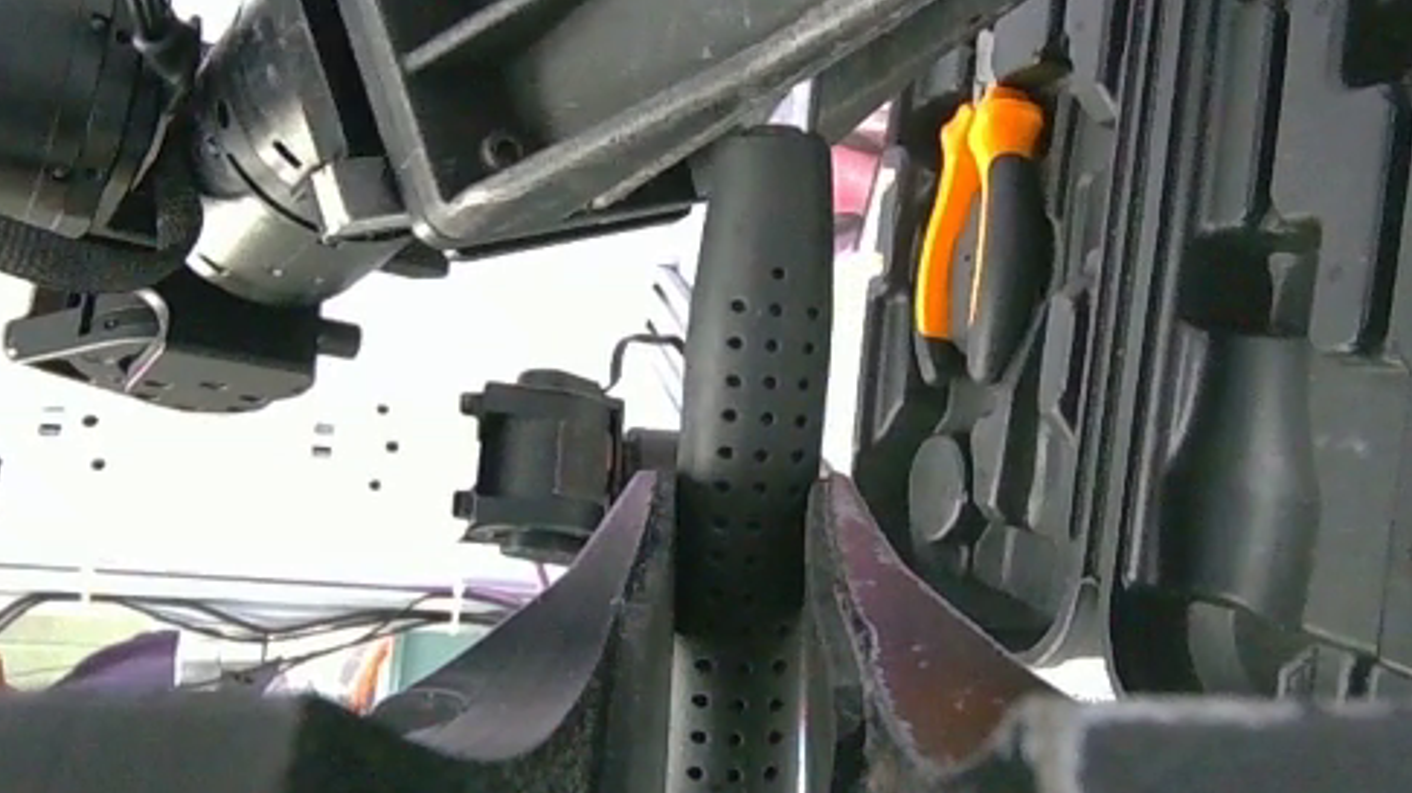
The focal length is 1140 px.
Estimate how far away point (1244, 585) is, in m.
0.247
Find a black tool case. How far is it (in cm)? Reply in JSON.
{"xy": [1323, 431], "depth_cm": 23.0}
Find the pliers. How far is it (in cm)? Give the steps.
Pixel: (992, 135)
Edge pixels: (966, 364), (1017, 87)
Apparent size = √((1017 - 966)² + (364 - 87)²) = 282 px
Physical size ≈ 8.8 cm
Depth = focal length × physical size / apparent size = 1140 × 8.8 / 282 = 35.6 cm
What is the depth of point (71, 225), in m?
0.221
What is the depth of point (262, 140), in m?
0.208
